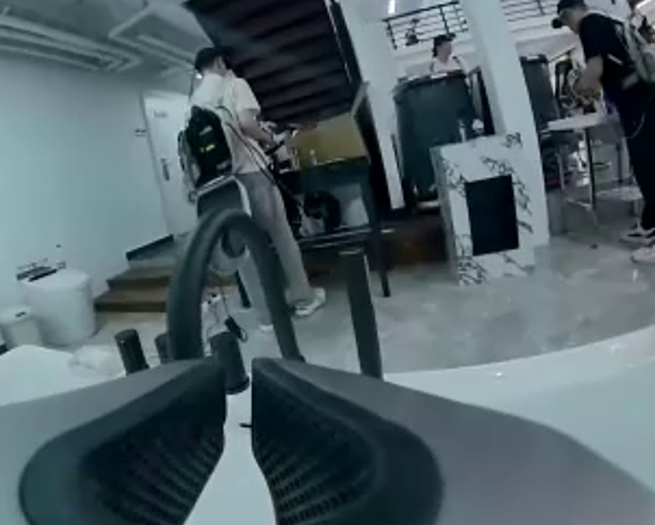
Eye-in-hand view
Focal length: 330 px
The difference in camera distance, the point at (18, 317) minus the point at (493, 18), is -1.5 ft.
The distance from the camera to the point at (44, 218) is 7.8 ft.
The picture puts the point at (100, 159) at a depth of 10.1 ft.
